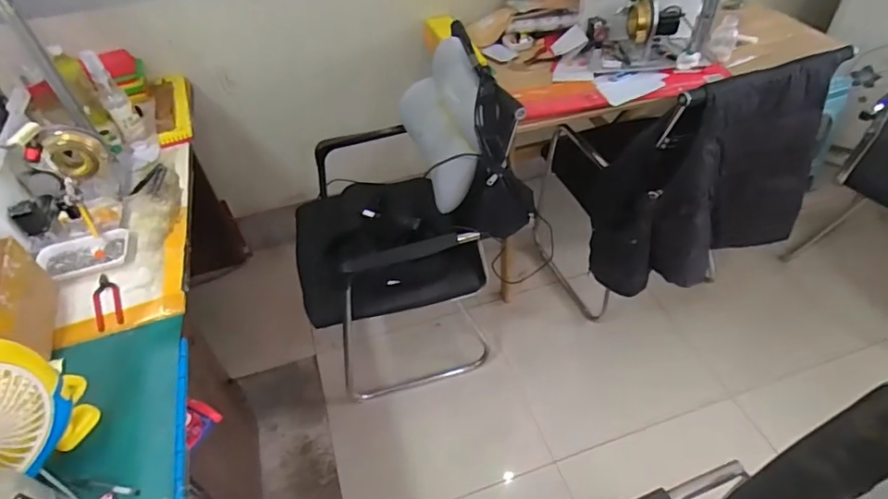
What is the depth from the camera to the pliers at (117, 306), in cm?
101.3
